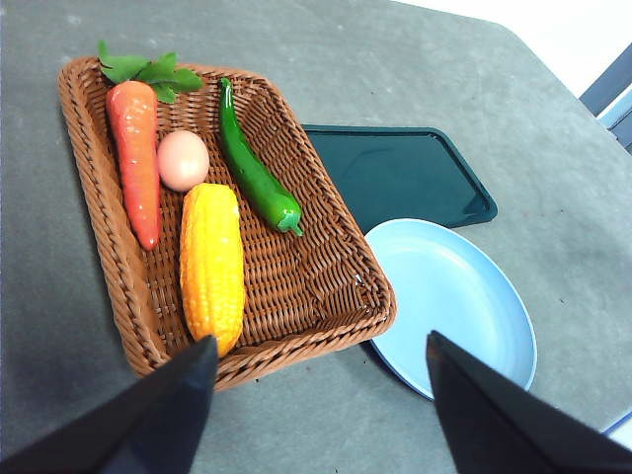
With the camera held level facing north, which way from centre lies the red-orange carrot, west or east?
West.

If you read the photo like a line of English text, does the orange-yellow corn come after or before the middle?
Before.

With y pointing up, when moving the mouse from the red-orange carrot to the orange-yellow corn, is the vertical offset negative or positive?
Negative.

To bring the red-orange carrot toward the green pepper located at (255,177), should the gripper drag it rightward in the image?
Yes.

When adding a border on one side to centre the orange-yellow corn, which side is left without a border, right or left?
Right.

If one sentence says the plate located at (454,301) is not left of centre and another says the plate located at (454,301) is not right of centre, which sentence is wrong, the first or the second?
The second.

